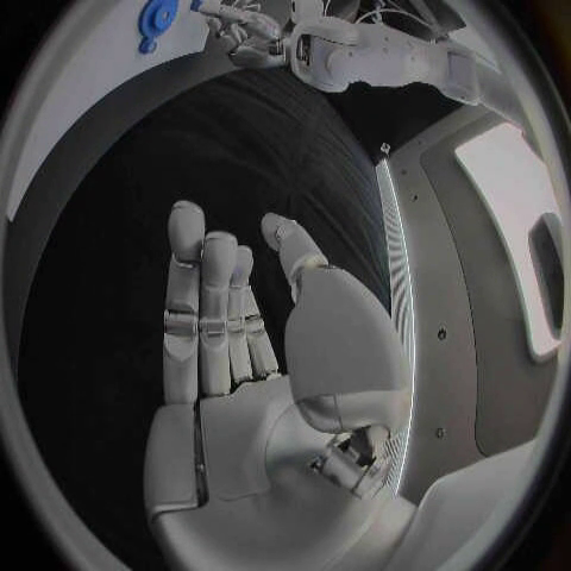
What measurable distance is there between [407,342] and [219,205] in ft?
5.729

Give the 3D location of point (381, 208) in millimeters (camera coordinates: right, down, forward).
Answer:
(1417, -868, 1917)

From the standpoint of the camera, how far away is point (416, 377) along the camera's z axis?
1.069 m

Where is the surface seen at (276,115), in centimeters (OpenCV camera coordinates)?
(-3.3, -102.0, 95.3)

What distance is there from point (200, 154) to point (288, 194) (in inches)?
20.16

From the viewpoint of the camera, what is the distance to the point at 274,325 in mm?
698

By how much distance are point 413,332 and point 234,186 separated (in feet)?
5.847

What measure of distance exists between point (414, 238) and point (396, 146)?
65.08 inches

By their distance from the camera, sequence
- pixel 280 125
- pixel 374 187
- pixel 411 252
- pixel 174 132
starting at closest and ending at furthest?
pixel 174 132 < pixel 280 125 < pixel 411 252 < pixel 374 187

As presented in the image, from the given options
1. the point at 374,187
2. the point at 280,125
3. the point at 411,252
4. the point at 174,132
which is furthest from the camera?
the point at 374,187

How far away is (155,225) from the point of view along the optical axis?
0.460 m

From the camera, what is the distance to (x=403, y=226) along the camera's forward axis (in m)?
1.655

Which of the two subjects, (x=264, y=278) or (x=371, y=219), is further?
(x=371, y=219)

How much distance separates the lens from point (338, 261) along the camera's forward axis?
1.038 meters

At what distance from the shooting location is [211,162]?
0.627m

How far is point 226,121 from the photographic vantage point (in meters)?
0.696

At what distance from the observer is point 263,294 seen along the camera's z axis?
695mm

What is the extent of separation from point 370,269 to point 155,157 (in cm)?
160.4

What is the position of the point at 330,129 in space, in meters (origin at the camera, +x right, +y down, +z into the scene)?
(0.569, -1.450, 1.475)

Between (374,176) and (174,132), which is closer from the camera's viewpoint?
(174,132)

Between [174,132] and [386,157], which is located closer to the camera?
[174,132]

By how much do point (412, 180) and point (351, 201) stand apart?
1.339 metres

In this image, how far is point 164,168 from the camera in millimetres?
493
